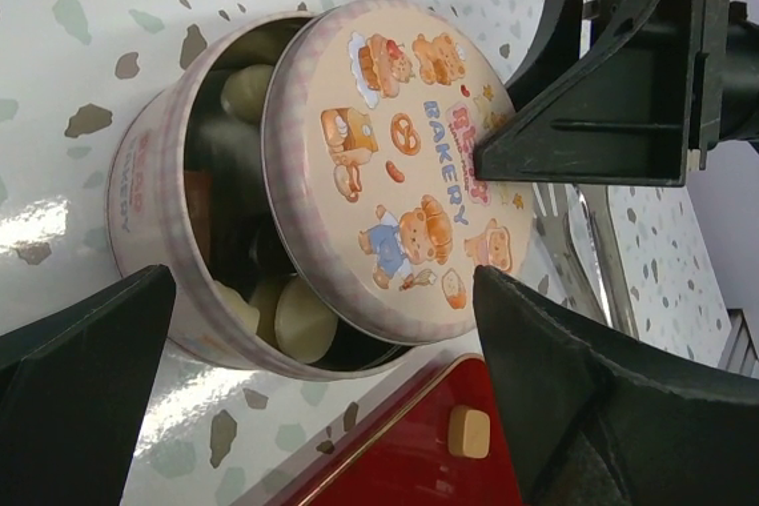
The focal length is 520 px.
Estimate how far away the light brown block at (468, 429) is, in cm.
26.5
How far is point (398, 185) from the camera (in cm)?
18.0
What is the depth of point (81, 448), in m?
0.096
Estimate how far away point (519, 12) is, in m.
0.450
